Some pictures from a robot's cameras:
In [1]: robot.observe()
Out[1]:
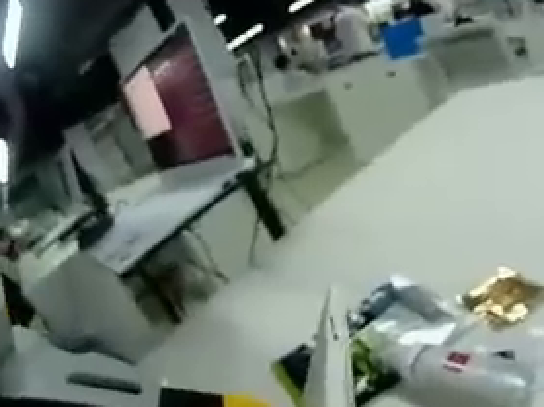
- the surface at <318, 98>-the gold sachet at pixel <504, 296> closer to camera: The gold sachet at pixel <504, 296>.
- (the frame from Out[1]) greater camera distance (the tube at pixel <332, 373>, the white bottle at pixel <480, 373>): The white bottle.
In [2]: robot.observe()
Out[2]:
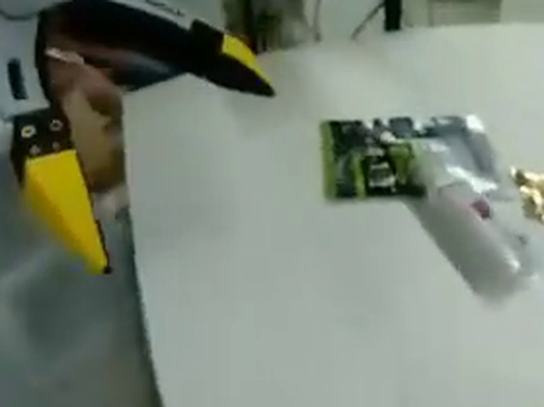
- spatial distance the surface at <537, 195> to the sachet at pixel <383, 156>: 13.8 centimeters.
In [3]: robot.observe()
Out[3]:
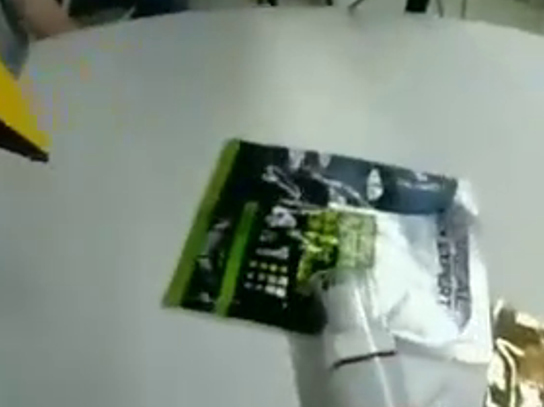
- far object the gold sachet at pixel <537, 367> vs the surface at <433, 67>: The surface at <433, 67>.
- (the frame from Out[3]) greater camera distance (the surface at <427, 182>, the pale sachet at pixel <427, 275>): The surface at <427, 182>.
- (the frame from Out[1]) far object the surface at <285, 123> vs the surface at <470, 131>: The surface at <285, 123>.
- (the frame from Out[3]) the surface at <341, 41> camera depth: 36.5 centimeters.
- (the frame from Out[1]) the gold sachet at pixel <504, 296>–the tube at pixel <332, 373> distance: 27.2 centimeters.
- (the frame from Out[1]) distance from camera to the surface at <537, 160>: 49.0 centimeters.
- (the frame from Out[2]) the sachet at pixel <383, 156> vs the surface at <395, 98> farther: The surface at <395, 98>.
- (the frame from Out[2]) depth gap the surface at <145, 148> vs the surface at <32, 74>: 26.3 centimeters.
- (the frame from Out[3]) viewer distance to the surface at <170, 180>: 24.1 centimeters.
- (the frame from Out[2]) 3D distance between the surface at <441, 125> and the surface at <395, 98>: 7.5 centimeters.
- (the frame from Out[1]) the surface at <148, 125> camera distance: 80.9 centimeters.
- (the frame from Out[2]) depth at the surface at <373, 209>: 30.7 centimeters.
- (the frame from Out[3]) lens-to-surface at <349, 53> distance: 35.0 centimeters.
